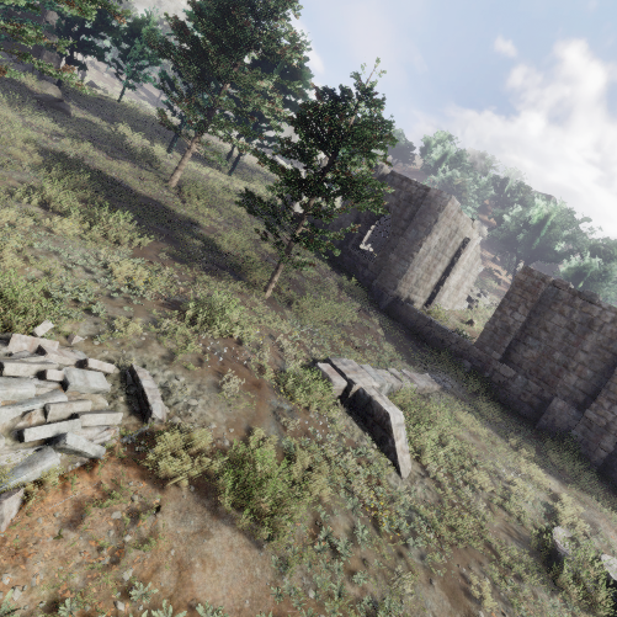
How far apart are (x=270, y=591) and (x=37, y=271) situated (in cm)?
767

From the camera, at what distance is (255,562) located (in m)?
5.77

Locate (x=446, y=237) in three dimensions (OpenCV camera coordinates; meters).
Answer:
(7.93, -4.12, 21.93)

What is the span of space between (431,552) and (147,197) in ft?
51.5

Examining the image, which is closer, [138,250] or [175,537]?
[175,537]

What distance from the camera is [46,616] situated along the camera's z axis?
4.30m

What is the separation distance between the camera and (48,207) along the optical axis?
37.2 ft

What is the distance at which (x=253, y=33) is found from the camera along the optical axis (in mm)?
18198

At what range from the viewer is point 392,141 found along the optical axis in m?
11.6

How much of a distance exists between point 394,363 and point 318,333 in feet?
11.6

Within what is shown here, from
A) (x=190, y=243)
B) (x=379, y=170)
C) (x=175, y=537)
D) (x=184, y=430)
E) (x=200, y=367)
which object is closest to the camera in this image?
(x=175, y=537)

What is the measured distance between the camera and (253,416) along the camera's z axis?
317 inches

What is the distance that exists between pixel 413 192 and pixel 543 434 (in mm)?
13145

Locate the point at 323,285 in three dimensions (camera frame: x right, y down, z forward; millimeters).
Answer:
(735, -1122, 18268)

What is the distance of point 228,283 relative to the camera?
1316cm

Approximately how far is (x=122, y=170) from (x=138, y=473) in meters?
15.9

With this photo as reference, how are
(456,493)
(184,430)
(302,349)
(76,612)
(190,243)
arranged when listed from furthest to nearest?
(190,243)
(302,349)
(456,493)
(184,430)
(76,612)

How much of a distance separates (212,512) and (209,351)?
12.6ft

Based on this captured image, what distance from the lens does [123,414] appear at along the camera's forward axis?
6.76m

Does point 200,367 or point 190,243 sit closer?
point 200,367

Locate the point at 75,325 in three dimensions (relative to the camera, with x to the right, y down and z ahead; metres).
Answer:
(-4.51, 0.31, 8.00)

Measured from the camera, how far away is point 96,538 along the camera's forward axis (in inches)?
197

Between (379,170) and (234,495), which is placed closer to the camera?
(234,495)
